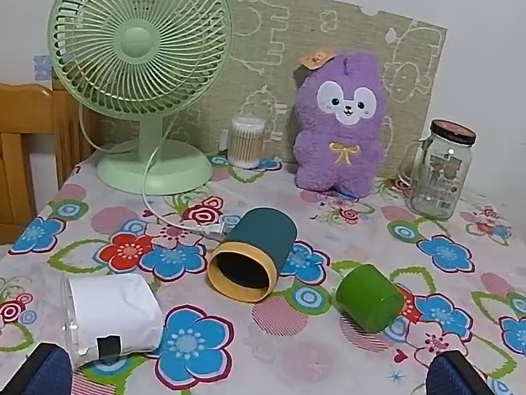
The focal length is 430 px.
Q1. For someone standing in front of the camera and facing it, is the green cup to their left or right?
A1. Left

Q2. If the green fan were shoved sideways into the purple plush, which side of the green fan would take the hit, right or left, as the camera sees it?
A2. Right

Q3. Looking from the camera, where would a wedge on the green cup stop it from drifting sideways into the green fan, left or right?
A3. Left

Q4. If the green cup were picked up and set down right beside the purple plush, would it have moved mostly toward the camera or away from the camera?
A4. Away from the camera

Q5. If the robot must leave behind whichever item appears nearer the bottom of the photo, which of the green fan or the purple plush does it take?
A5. The green fan

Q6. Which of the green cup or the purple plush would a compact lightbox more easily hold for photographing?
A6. The green cup

